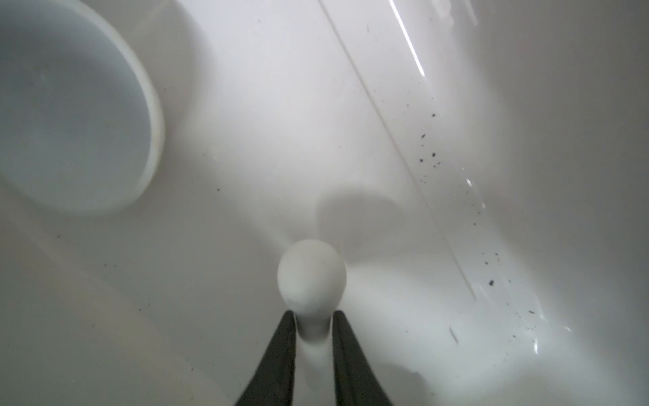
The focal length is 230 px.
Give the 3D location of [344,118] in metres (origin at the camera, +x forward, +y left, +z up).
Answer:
(0.099, -0.013, 0.031)

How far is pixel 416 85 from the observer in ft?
0.32

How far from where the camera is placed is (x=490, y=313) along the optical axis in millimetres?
131

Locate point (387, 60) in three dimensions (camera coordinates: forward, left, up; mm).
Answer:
(93, -30, 52)

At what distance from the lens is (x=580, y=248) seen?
4.72 inches

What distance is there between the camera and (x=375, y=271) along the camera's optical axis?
4.80 inches

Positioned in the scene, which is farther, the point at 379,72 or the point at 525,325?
the point at 525,325

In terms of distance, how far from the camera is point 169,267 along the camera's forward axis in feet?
0.39

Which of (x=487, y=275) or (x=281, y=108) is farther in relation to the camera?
(x=487, y=275)

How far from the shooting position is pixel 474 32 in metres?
0.09

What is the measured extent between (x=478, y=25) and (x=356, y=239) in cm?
9.9

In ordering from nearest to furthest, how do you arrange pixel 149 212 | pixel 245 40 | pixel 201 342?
pixel 245 40, pixel 149 212, pixel 201 342

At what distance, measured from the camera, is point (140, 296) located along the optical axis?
124mm

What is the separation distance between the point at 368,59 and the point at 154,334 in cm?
17.5

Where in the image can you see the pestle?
[311,274]

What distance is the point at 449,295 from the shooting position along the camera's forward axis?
127mm

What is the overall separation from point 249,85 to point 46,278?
0.475 ft

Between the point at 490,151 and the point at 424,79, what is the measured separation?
4.5cm
